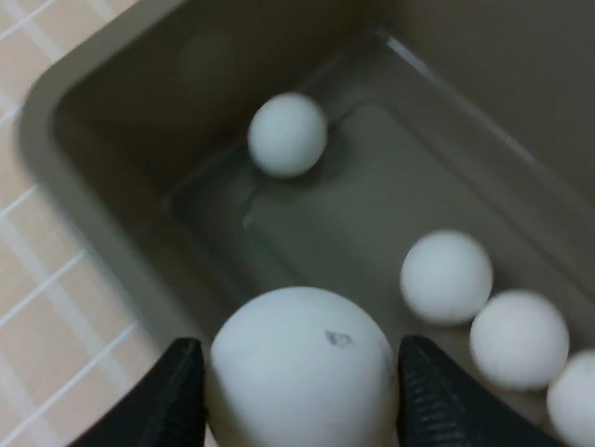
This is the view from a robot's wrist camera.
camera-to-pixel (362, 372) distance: 10.1cm
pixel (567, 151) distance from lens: 28.2cm
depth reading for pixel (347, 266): 28.5cm
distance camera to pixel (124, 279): 19.2cm
